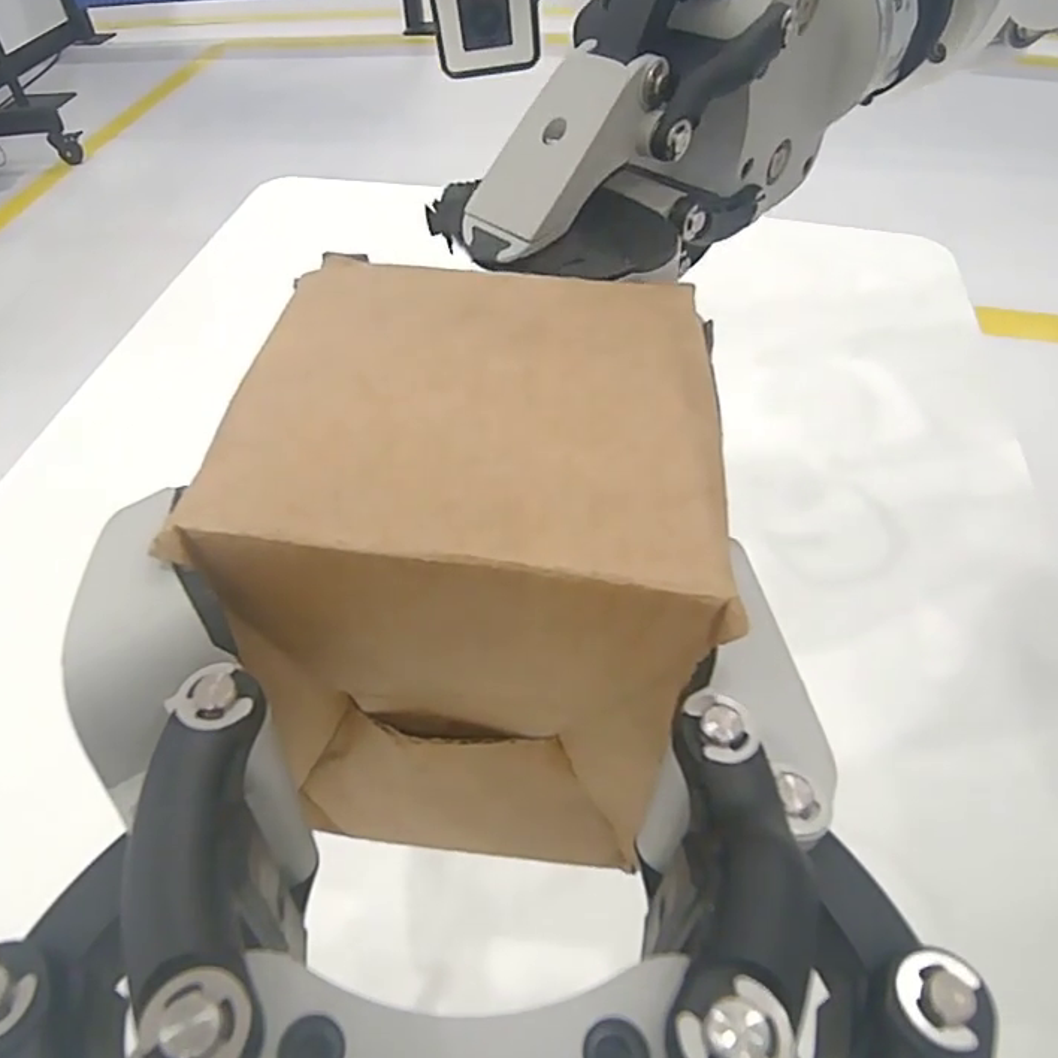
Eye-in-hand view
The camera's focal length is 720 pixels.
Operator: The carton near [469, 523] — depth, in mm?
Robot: 98
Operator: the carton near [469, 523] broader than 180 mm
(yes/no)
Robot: no
